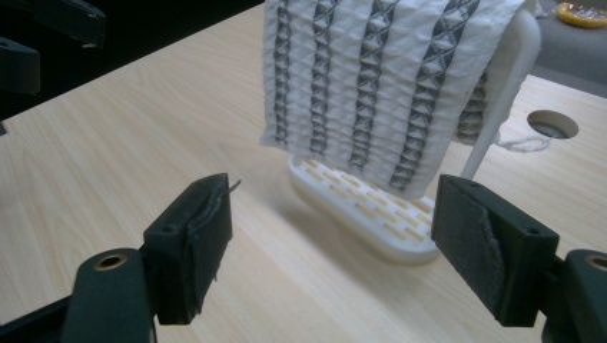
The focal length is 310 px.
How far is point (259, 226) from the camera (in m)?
0.291
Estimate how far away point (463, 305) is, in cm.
23.2
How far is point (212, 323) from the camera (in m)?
0.238
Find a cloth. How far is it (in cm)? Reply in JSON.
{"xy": [375, 63], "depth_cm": 16.5}
